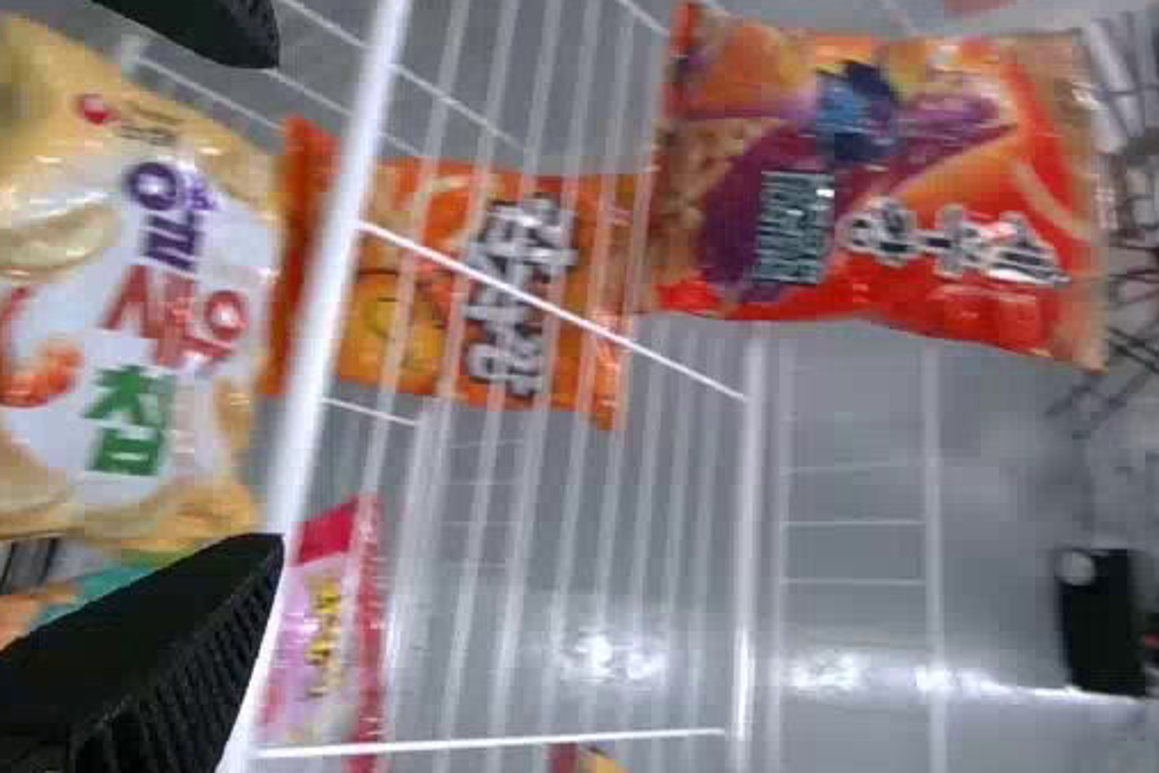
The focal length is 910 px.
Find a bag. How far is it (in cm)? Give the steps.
Position in the image: (81, 383)
Edge pixels: (71, 533), (115, 69)
Apparent span = √((115 - 71)² + (533 - 69)²) = 466 px
Actual span ≈ 22.8 cm
Distance = focal length · actual span / apparent span = 910 · 22.8 / 466 = 44.5 cm
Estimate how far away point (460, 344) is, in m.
0.546
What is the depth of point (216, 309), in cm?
47.0
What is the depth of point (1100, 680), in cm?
353.1
